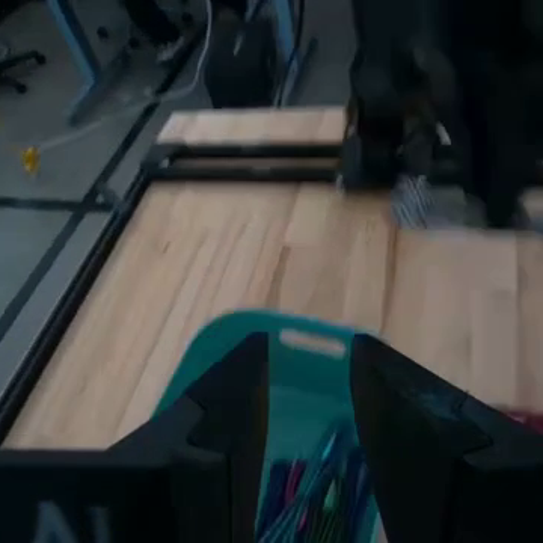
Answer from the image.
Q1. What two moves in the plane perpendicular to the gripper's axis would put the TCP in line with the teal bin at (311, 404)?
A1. Right 3 cm and down 24 cm

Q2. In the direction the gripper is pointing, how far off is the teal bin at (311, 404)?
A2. Approximately 32 cm

